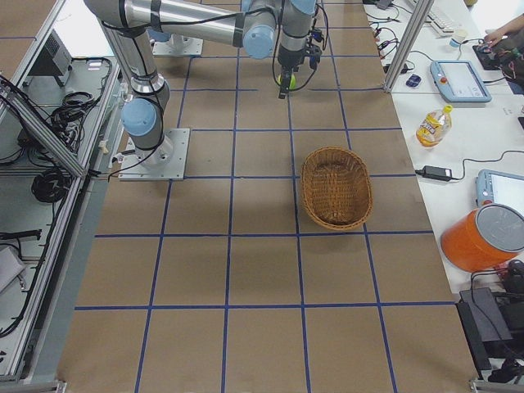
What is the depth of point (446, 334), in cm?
90.0
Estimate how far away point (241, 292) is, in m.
0.97
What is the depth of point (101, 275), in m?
1.00
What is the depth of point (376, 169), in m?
1.19
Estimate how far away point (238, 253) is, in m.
1.03
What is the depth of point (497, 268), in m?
1.04
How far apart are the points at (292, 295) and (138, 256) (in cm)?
53.2
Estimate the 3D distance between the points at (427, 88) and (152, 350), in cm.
165.2
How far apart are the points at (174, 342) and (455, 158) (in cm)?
131.5
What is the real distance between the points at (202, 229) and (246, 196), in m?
0.20
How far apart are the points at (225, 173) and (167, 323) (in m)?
0.56
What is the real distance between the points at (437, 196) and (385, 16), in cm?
125.2
